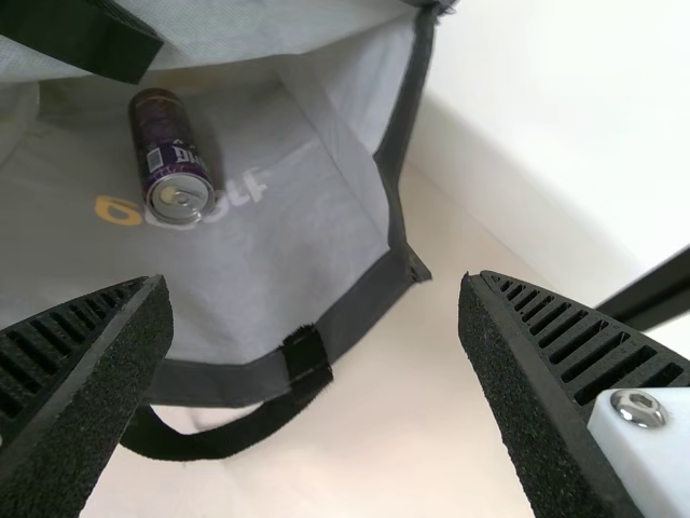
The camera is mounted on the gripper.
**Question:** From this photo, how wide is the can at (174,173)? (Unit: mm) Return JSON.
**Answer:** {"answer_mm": 52}

